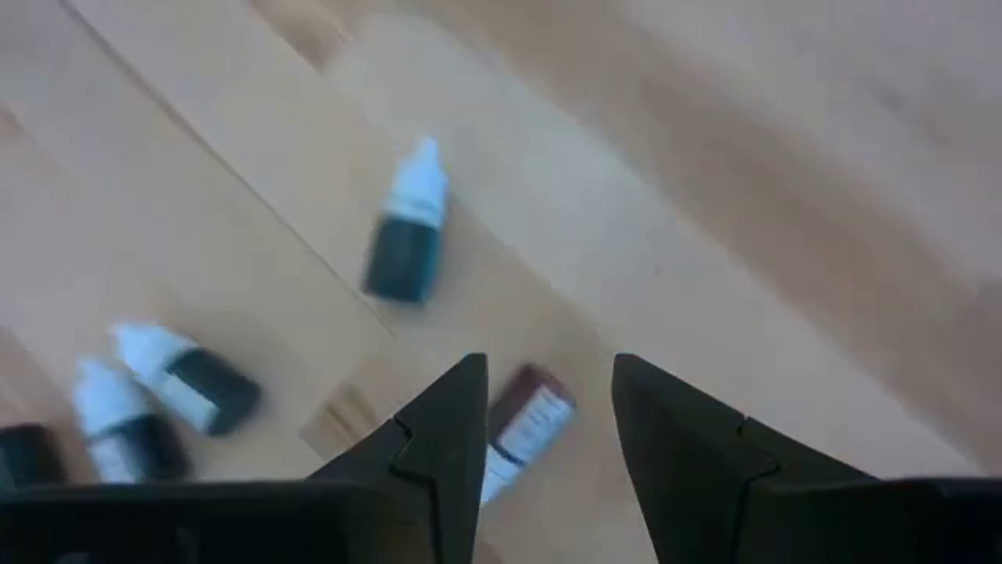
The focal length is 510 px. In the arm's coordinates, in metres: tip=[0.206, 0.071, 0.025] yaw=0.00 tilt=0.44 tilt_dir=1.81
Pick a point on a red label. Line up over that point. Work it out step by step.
Red label: pixel (525, 420)
Spot straight below the gripper: (554, 357)
Offset right in the image: about -0.008 m
Offset up in the image: about -0.016 m
Image right, in the arm's axes = (cos(yaw), sin(yaw)) = (cos(0.00), sin(0.00)) = (1.000, 0.000)
Image up, in the arm's axes = (-sin(yaw), cos(yaw)) = (0.000, 1.000)
Move = offset right * image right + offset up * image up = -0.008 * (1.000, 0.000) + (-0.016) * (0.000, 1.000) = (-0.008, -0.016) m
Target = tip + move = (0.206, 0.071) + (-0.008, -0.016) = (0.198, 0.055) m
Length of the move = sqrt((-0.008)^2 + (-0.016)^2) = 0.018 m
Already lined up (within 0.02 m)? 0.018 < 0.02, so yes
